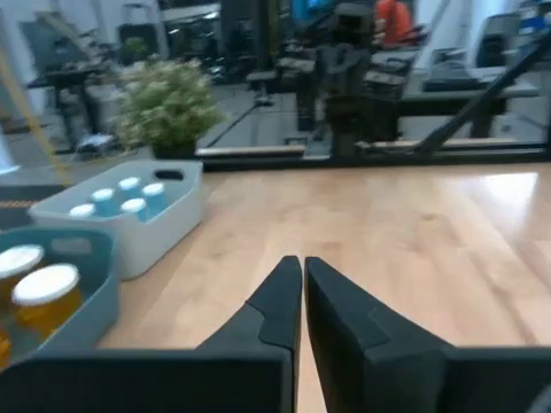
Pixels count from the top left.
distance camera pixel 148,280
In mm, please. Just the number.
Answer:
411
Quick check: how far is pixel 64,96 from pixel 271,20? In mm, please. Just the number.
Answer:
3533
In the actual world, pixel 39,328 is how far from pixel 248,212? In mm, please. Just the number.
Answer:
314
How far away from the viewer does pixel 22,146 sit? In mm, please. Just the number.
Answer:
4762
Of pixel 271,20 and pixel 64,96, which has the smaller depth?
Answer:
pixel 271,20
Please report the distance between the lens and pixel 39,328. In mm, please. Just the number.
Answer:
294
